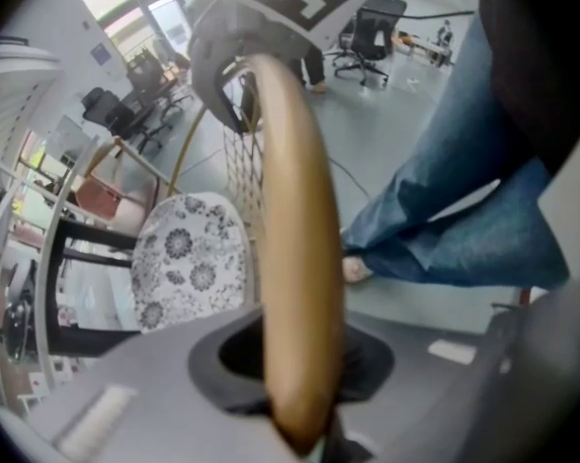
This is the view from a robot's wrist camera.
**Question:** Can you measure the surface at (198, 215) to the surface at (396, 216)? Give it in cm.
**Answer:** roughly 51.5 cm

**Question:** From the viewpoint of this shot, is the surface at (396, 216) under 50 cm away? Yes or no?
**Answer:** yes

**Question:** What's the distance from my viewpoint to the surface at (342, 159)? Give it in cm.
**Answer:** Estimated at 103.2 cm.

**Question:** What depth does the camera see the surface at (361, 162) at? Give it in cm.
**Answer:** Looks like 100.1 cm.

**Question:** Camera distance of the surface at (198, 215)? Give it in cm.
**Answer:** It's about 34.6 cm away.

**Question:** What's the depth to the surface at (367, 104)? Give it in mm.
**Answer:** It's 1194 mm away.

